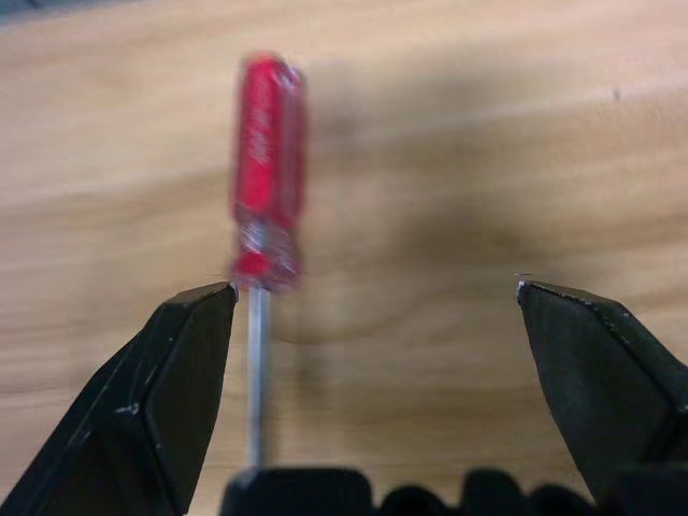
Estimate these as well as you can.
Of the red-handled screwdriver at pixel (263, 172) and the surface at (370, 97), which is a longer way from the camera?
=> the surface at (370, 97)
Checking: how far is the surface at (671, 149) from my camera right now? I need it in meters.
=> 0.144 m
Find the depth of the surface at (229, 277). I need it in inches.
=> 6.0 in
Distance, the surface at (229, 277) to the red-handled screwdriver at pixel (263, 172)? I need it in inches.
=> 1.6 in
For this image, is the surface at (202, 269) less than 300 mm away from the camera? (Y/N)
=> Y
